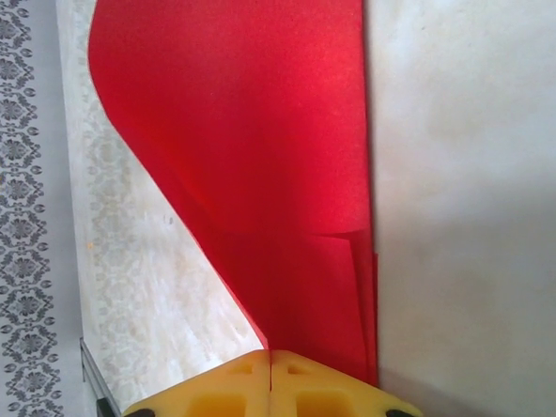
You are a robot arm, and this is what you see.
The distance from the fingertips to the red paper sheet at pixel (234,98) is 0.07 m.
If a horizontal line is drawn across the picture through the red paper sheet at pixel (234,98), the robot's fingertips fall below it.
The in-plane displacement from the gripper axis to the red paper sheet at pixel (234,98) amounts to 0.01 m to the left and 0.06 m up.
